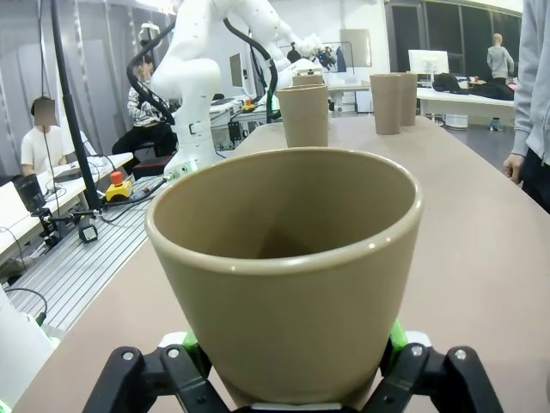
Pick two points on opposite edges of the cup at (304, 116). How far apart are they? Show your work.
Real size ≈ 7.6 cm
Opposite edges: (282, 116), (327, 116)
Size in the image = 327 - 282 = 45 px
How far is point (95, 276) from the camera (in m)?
0.59
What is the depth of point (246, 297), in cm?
6.0
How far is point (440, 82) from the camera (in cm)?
175.3
